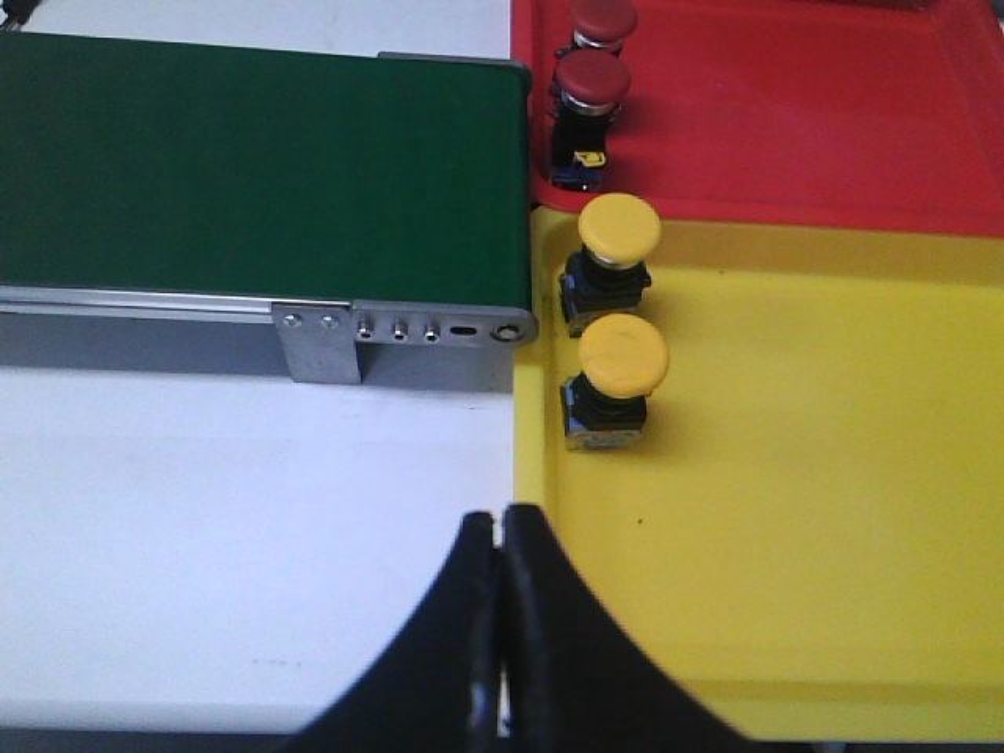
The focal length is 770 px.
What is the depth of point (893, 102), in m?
0.510
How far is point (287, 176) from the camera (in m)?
0.358
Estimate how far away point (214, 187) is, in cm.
35.1
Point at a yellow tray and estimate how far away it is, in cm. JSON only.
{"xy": [793, 542], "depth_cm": 35.8}
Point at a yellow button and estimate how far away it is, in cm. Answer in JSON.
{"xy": [622, 352], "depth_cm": 31.6}
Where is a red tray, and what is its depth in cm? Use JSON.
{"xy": [775, 110], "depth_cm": 49.9}
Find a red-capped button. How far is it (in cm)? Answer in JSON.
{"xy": [593, 77], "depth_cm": 39.1}
